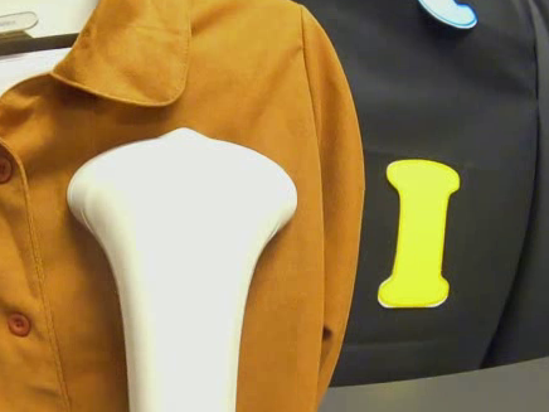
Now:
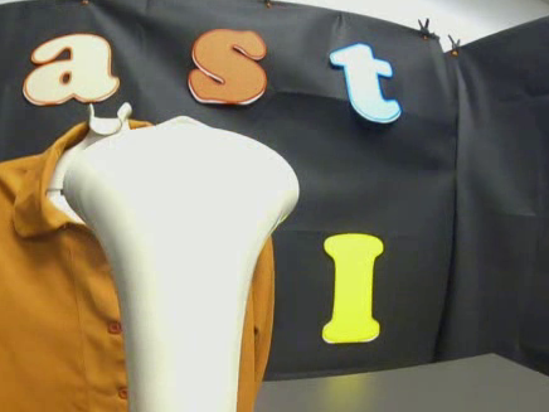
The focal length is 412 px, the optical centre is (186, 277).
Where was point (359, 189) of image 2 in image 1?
[430, 105]
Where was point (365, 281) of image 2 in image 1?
[436, 225]
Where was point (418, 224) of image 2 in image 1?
[500, 158]
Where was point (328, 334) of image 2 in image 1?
[385, 295]
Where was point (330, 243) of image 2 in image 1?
[395, 170]
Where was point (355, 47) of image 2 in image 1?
out of view
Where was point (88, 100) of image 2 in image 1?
out of view
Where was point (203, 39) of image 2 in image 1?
out of view
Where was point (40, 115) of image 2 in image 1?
out of view
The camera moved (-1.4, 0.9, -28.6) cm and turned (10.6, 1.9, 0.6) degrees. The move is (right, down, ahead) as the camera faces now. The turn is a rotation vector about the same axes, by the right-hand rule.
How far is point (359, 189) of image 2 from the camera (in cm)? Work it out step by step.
Same point in image 1: (430, 105)
Lens distortion: too large to triangulate
Depth ~ 93.9 cm
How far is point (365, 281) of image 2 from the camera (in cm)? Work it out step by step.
Same point in image 1: (436, 225)
Lens distortion: too large to triangulate
Depth ~ 95.1 cm
